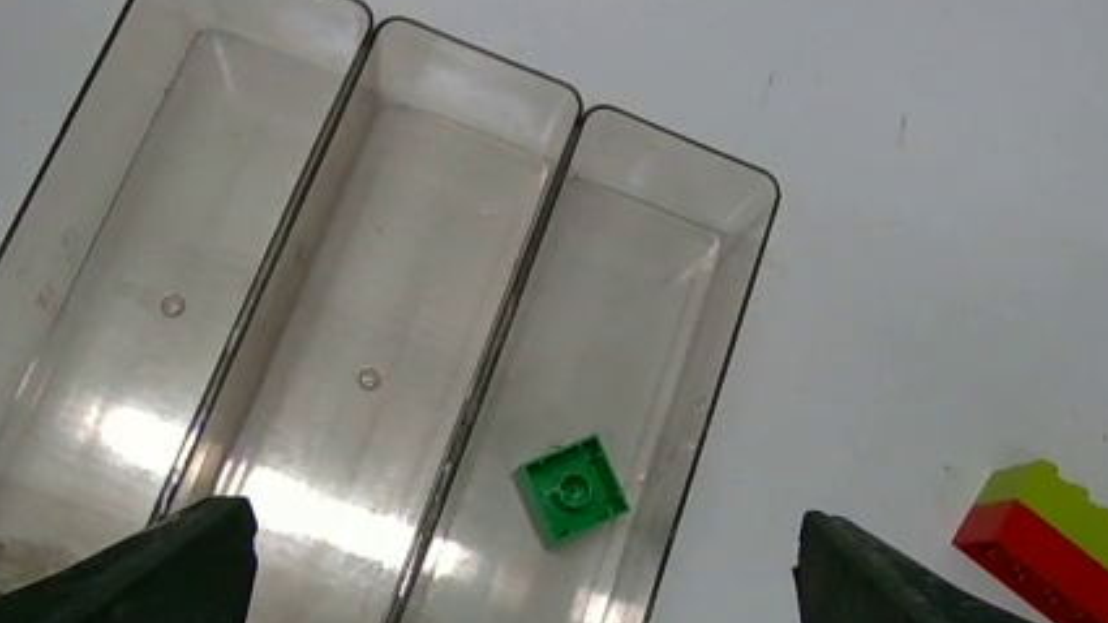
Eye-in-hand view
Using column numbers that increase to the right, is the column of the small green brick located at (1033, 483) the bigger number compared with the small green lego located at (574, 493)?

yes

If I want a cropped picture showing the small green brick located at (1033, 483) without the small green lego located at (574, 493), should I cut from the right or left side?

left

